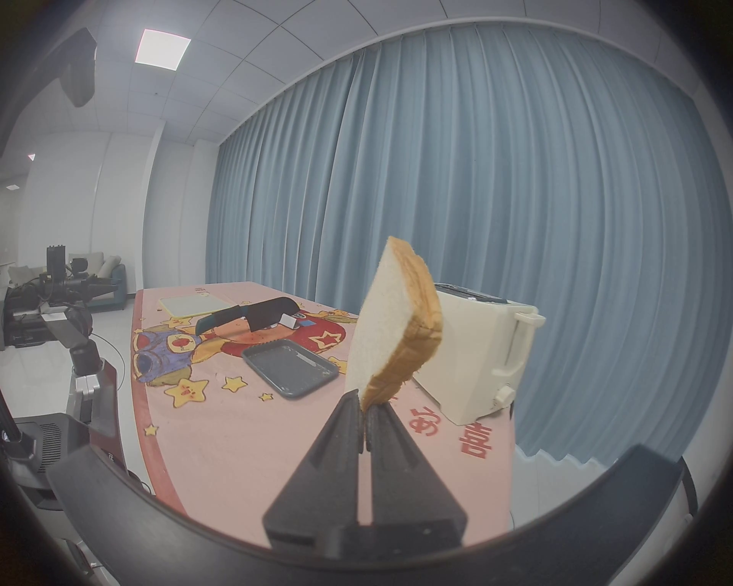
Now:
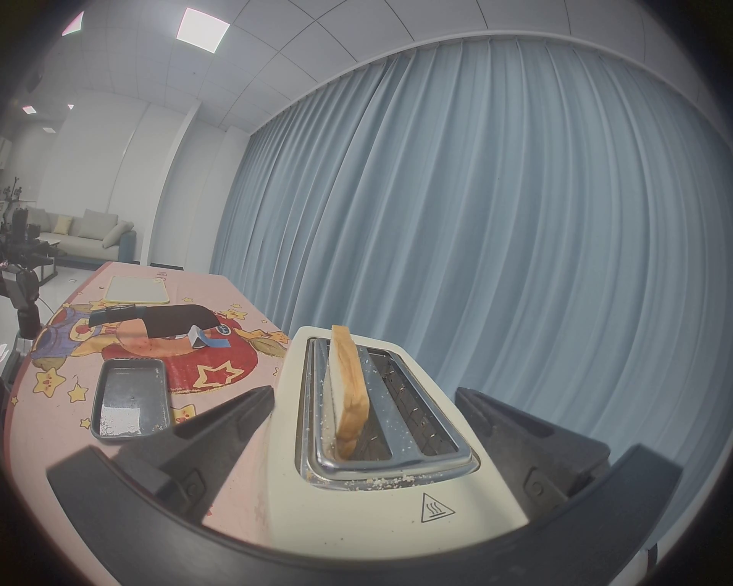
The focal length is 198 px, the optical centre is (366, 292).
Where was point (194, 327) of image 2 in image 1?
[284, 315]
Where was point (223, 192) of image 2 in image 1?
[203, 207]
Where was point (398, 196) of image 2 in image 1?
[393, 185]
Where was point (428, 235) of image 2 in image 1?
[425, 214]
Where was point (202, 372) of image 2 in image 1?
[316, 340]
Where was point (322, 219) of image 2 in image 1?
[326, 214]
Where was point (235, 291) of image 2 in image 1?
[274, 290]
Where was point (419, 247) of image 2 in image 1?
[420, 225]
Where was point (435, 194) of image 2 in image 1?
[425, 179]
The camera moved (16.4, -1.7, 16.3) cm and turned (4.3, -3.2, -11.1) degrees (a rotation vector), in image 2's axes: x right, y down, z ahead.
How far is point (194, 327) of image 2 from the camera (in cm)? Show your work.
Same point in image 1: (284, 315)
Lens distortion: too large to triangulate
Depth ~ 32.3 cm
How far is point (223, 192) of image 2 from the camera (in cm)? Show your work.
Same point in image 1: (203, 207)
Lens distortion: too large to triangulate
Depth ~ 287.1 cm
